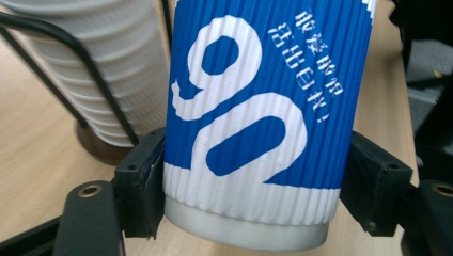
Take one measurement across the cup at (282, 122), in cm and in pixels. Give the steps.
Real span ~ 5.4 cm
Opposite edges: (168, 114), (351, 127)
Span in the image = sqrt((351 - 168)**2 + (127 - 114)**2) = 183 px
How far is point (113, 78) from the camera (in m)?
0.142
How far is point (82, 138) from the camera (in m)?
0.208
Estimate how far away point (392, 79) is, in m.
0.285
